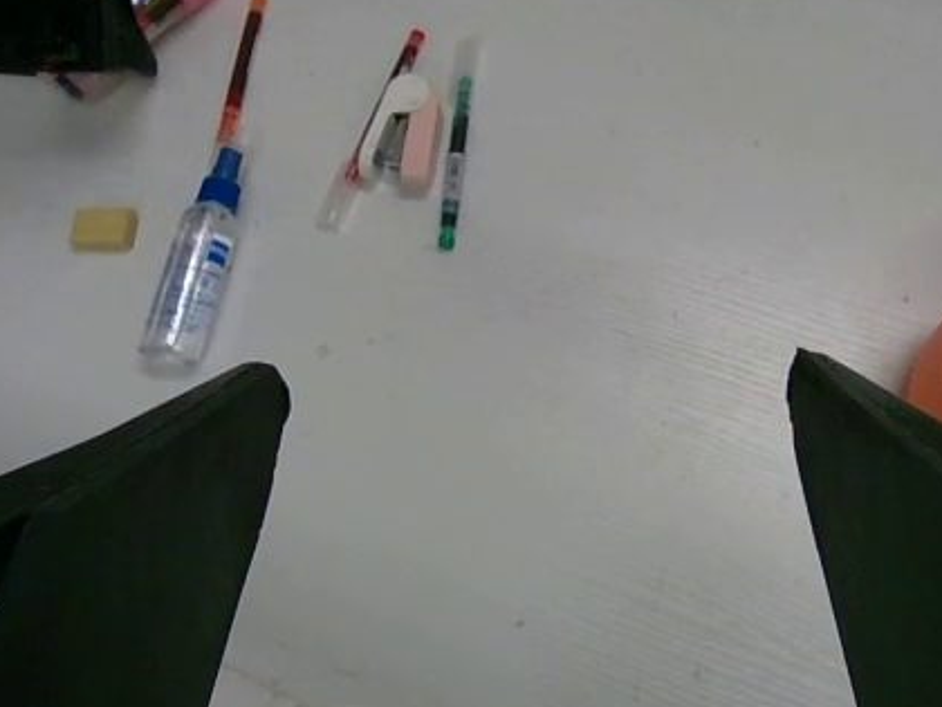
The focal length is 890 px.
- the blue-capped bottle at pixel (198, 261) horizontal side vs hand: Left
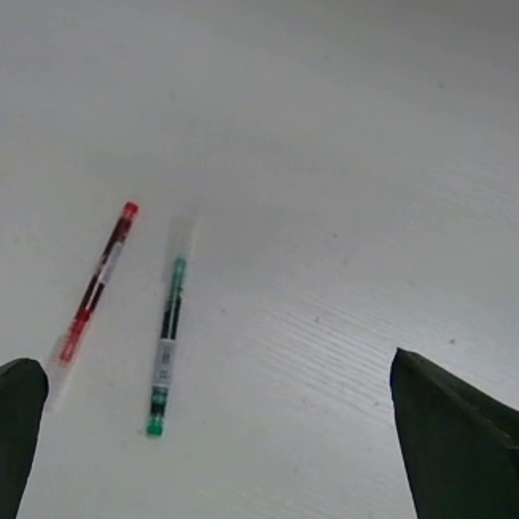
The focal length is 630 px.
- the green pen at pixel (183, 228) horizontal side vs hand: Left
